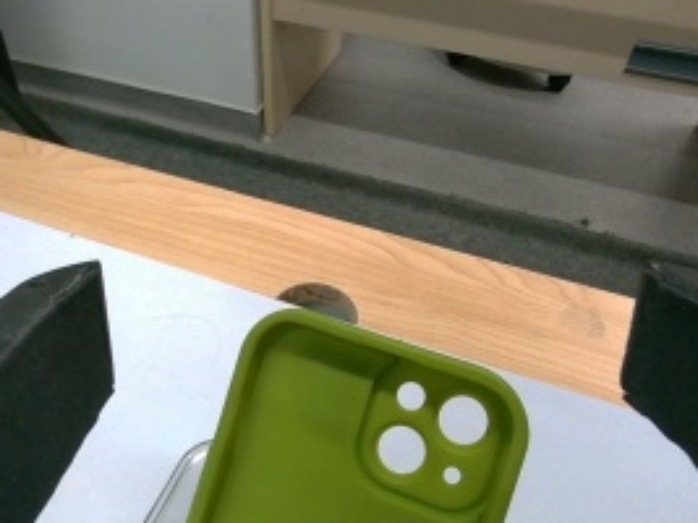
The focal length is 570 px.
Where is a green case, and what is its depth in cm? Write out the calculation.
Position in the image: (315, 495)
Opposite edges: (217, 427), (503, 518)
Size in the image = sqrt((503 - 217)^2 + (518 - 427)^2) = 300 px
Physical size ≈ 7.5 cm
Distance from the camera = focal length * physical size / size in the image = 570 * 7.5 / 300 = 14.2 cm
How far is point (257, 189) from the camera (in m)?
1.411
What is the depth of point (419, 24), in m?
1.230
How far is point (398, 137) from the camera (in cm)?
160.2
